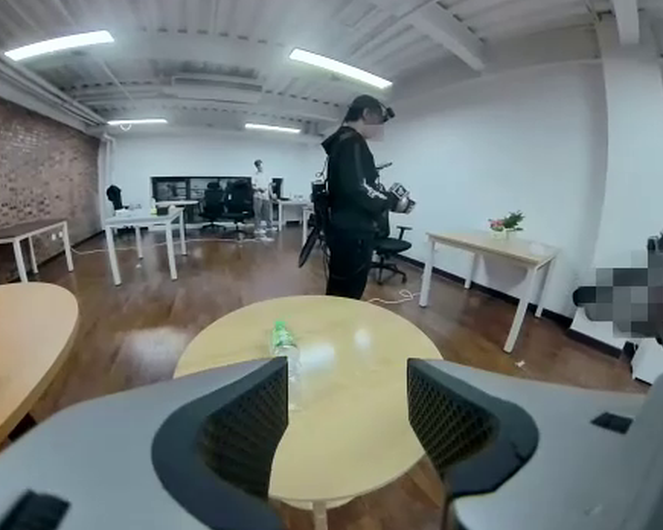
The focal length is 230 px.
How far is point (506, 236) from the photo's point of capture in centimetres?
180.0

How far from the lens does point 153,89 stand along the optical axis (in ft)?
8.280

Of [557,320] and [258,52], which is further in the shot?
[258,52]

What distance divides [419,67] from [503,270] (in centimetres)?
289.8

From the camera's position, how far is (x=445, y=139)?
2.480 meters

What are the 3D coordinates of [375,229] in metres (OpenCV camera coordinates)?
(0.244, -0.198, 1.246)

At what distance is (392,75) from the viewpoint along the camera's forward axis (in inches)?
106.29

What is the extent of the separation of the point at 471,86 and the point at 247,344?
10.603ft

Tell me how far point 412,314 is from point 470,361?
0.707m

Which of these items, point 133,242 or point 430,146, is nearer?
point 430,146

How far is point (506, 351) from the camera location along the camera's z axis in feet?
4.779

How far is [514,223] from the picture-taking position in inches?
66.07

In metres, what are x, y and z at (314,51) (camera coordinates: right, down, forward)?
(-0.259, -2.692, 2.216)

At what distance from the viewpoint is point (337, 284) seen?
53.12 inches

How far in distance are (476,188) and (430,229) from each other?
0.883 m

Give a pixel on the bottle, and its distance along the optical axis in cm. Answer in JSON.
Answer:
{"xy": [284, 348], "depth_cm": 44.0}

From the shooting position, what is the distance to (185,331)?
62.89 inches

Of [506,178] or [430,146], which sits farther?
[430,146]
